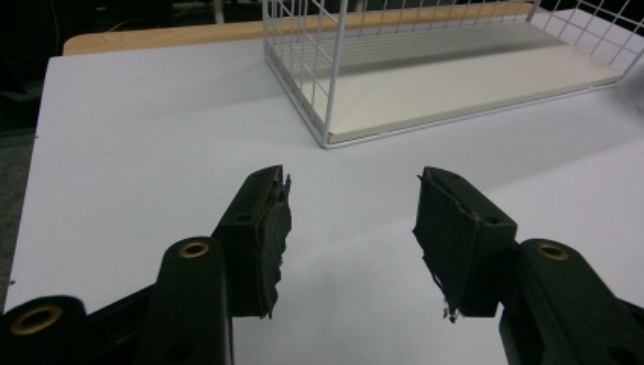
**Question:** What's the distance from my viewpoint to the surface at 591,262?
**Answer:** 219 mm

**Question:** What's the distance from my viewpoint to the surface at 234,231?
**Answer:** 75 mm

**Question:** What's the distance from my viewpoint to the surface at 470,113?
**Answer:** 317 mm

**Question:** What's the distance from my viewpoint to the surface at 96,105?
**Answer:** 281 mm

**Question:** What's the distance from my viewpoint to the surface at 473,63?
**Answer:** 370 mm

